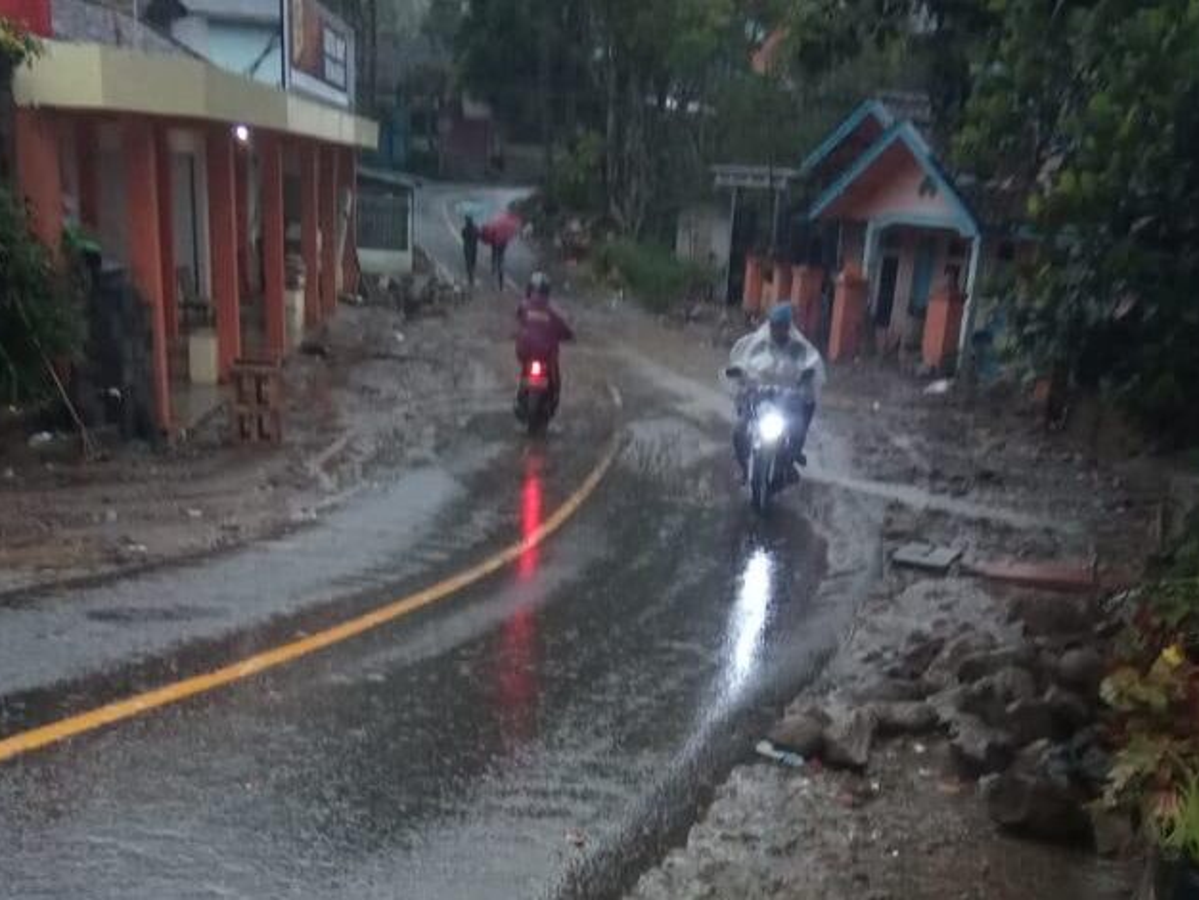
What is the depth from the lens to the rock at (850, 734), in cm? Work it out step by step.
Opposite edges: (852, 708), (851, 769)
Real size parallel to the image plane ≈ 29.5 cm
Size in the image = sqrt((852 - 851)^2 + (769 - 708)^2) = 61 px
Focal length ≈ 1170 px
Depth = focal length * real size / size in the image = 1170 * 29.5 / 61 = 565.8 cm
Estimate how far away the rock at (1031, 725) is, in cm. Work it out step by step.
Opposite edges: (1007, 729), (1055, 715)
Real size parallel to the image plane ≈ 23.8 cm
Size in the image = sqrt((1055 - 1007)^2 + (729 - 715)^2) = 50 px
Depth = focal length * real size / size in the image = 1170 * 23.8 / 50 = 556.9 cm
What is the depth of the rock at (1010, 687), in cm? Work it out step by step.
Opposite edges: (988, 692), (1034, 677)
Real size parallel to the image plane ≈ 24.2 cm
Size in the image = sqrt((1034 - 988)^2 + (692 - 677)^2) = 48 px
Depth = focal length * real size / size in the image = 1170 * 24.2 / 48 = 589.9 cm
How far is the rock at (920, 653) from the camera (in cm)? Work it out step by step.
Opposite edges: (934, 634), (902, 676)
Real size parallel to the image plane ≈ 30.7 cm
Size in the image = sqrt((934 - 902)^2 + (676 - 634)^2) = 53 px
Depth = focal length * real size / size in the image = 1170 * 30.7 / 53 = 677.7 cm
